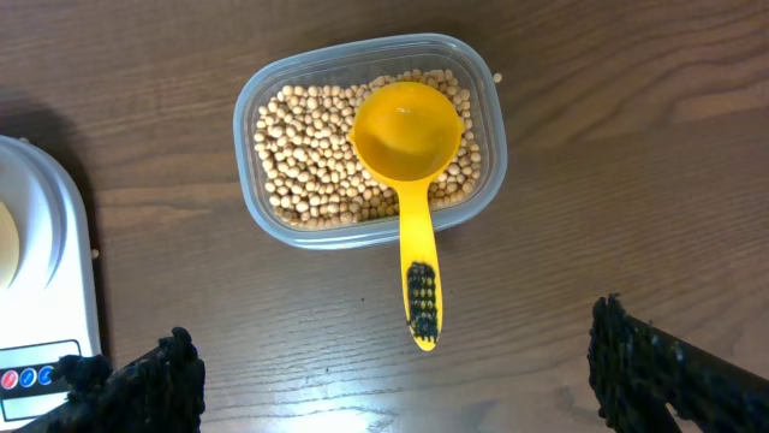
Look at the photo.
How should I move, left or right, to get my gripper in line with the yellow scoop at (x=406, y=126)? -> Right, that's it.
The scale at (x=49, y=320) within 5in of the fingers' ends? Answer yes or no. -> no
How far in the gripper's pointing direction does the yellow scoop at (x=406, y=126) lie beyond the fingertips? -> 178mm forward.
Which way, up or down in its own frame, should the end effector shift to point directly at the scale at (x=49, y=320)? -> Move down.
